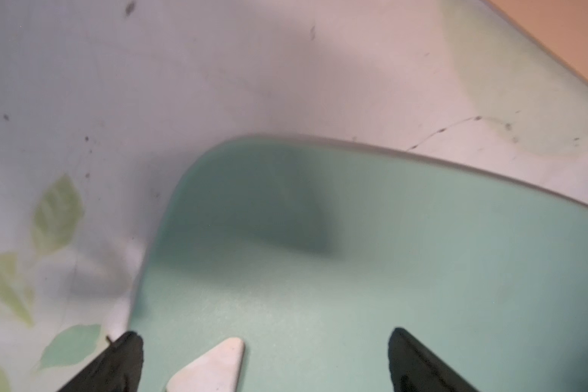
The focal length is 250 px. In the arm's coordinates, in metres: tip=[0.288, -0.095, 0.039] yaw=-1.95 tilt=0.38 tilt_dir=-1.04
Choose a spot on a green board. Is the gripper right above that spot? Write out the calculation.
Green board: at (316, 246)
Where the gripper would land: (254, 282)
Gap right in the image ≈ 0.031 m
Gap up in the image ≈ 0.014 m
Image right, in the arm's axes = (cos(yaw), sin(yaw)) = (cos(-1.95), sin(-1.95)) = (-0.370, -0.929)
Image up, in the arm's axes = (-sin(yaw), cos(yaw)) = (0.929, -0.370)
Move = gap right * image right + gap up * image up = 0.031 * (-0.370, -0.929) + 0.014 * (0.929, -0.370) = (0.002, -0.034) m
Target = tip + move = (0.288, -0.095) + (0.002, -0.034) = (0.290, -0.129) m
Distance to move = sqrt(0.002^2 + (-0.034)^2) = 0.034 m
Lined up (within 0.02 m)? 0.034 >= 0.02, so no
